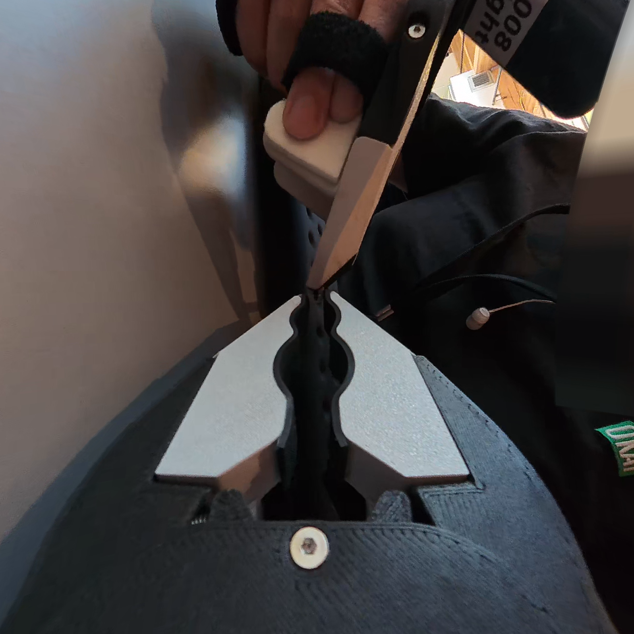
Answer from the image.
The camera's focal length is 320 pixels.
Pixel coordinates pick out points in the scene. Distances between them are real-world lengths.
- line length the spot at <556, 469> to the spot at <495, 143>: 32.7 cm
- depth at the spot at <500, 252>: 29.3 cm
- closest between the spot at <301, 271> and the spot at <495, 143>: the spot at <301, 271>
